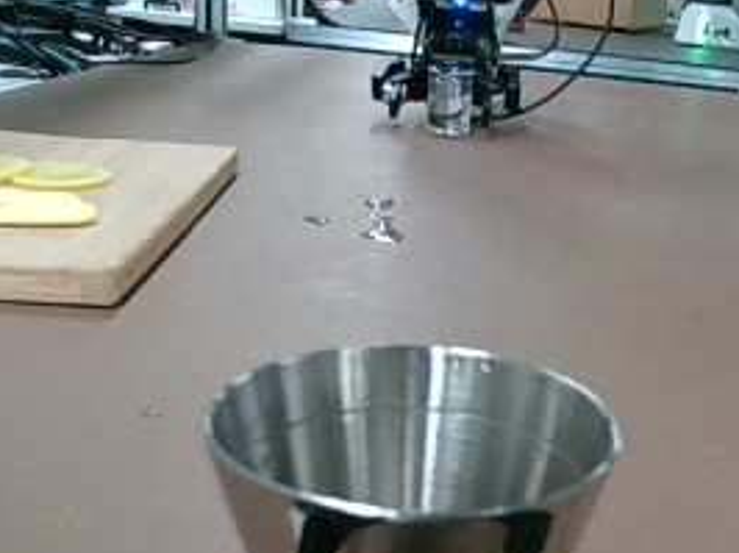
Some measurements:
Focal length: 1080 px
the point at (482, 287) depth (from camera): 0.580m
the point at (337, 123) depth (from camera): 1.105m
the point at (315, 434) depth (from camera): 0.137m
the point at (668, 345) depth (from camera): 0.503m
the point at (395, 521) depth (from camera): 0.105m
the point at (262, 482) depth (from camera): 0.110m
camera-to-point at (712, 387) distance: 0.452m
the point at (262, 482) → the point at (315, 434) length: 0.027m
